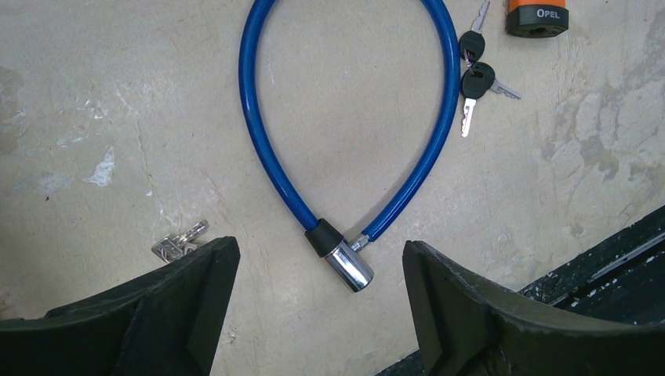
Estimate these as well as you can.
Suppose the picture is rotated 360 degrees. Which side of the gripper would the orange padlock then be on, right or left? right
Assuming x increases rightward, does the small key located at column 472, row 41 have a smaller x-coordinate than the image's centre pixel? no
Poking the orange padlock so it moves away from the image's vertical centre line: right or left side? left
